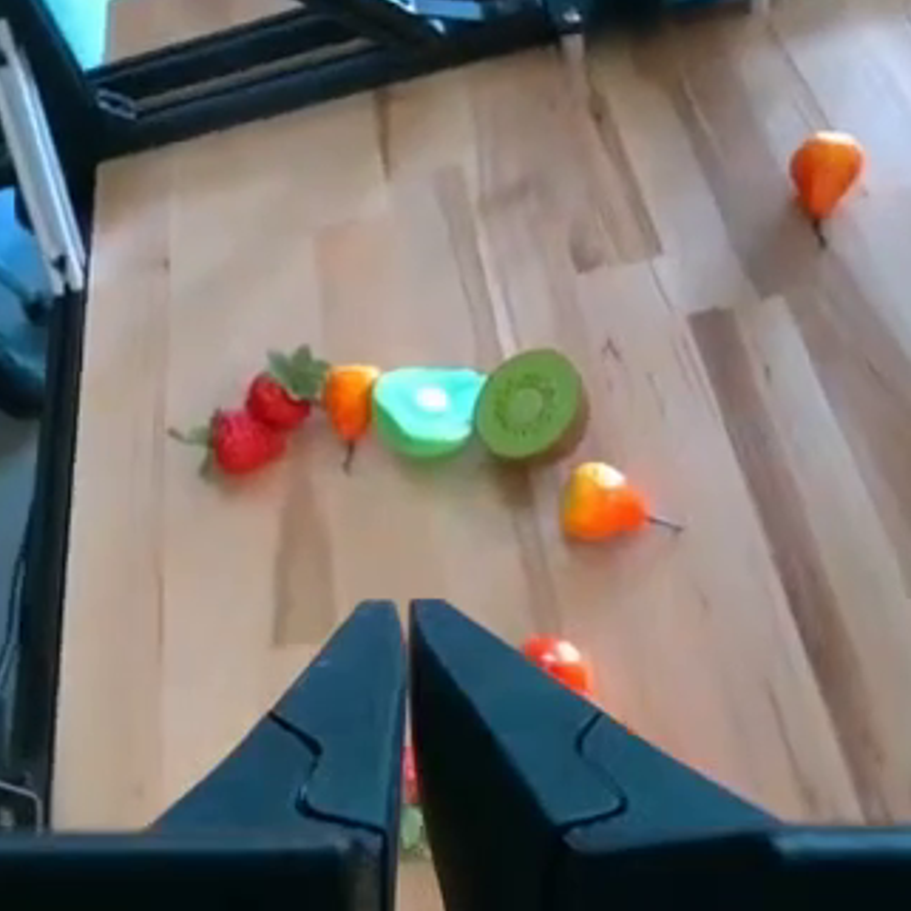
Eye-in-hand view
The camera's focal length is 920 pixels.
The brown kiwi located at [532, 398] measures 4.7 centimetres across.
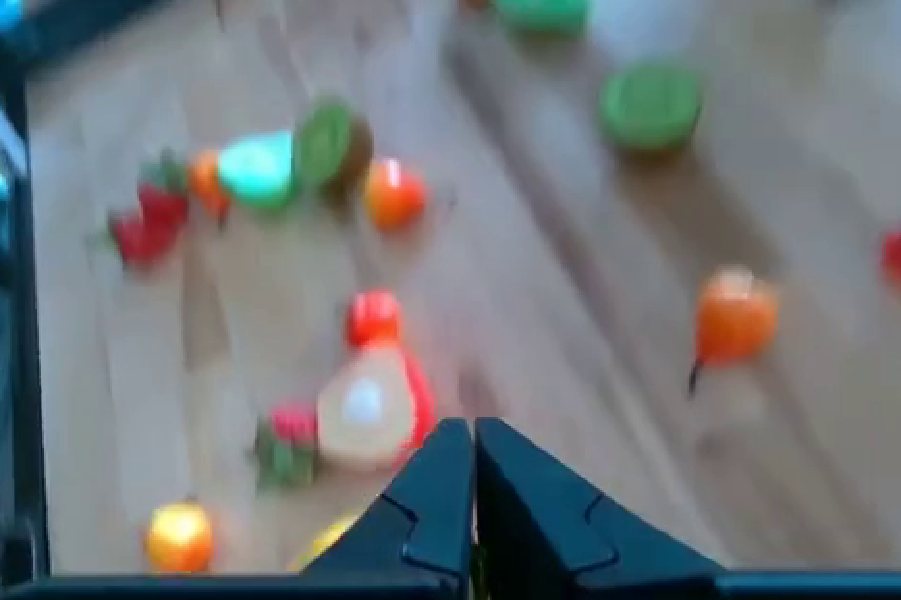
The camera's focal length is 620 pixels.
The scattered fruit located at [396, 193] measures 3.4 centimetres across.
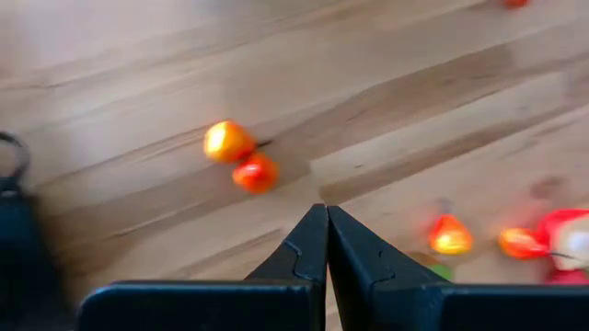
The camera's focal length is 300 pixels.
The small orange fruit located at [230, 143] measures 3.2 centimetres across.
